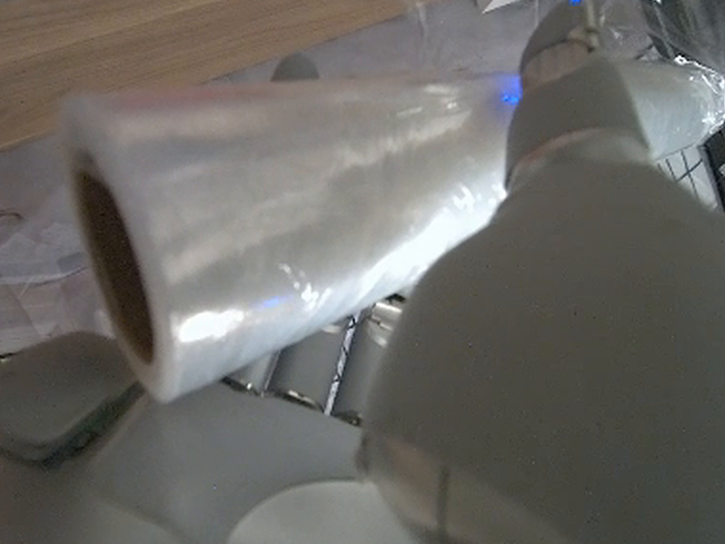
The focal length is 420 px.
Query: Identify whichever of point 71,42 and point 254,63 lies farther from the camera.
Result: point 254,63
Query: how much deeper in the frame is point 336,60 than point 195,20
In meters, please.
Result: approx. 0.209m
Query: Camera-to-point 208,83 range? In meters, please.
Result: approx. 0.696m
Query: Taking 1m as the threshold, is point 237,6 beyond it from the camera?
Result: no
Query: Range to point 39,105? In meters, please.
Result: approx. 0.540m
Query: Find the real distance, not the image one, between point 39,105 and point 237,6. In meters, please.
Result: approx. 0.293m
